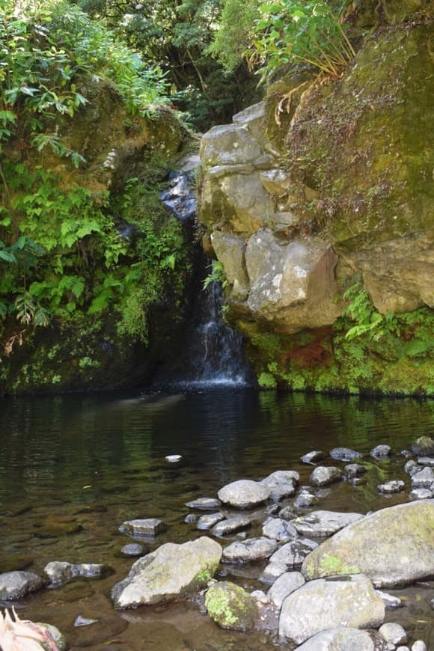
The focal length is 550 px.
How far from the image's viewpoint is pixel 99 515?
13.3 ft

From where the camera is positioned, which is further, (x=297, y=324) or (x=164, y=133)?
(x=164, y=133)

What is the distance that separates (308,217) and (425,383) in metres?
3.38

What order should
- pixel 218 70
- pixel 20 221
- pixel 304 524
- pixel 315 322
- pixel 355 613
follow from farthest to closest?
pixel 218 70 → pixel 20 221 → pixel 315 322 → pixel 304 524 → pixel 355 613

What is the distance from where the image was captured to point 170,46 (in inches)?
805

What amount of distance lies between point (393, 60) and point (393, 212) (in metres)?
1.93

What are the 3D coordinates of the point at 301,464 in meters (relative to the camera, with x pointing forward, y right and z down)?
(5.16, 0.80, 1.31)

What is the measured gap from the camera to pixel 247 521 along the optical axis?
3.73 meters

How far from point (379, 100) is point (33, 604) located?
6.76m

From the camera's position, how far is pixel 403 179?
697 centimetres

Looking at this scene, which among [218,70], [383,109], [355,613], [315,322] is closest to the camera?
[355,613]

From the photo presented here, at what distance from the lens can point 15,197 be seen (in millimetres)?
12211

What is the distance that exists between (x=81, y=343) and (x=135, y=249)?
2.48 metres

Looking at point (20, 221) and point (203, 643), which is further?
point (20, 221)

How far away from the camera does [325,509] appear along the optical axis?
394 centimetres

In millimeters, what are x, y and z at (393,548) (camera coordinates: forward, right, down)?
(2926, 947, 1191)

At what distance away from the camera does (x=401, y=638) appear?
2.31 meters

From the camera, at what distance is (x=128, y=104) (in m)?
13.0

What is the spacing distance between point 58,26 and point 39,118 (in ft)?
7.24

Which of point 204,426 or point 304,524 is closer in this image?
point 304,524

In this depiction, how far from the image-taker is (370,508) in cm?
389

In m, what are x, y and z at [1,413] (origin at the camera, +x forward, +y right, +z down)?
(9.58, -3.78, 1.54)

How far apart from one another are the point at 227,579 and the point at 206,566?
134 mm
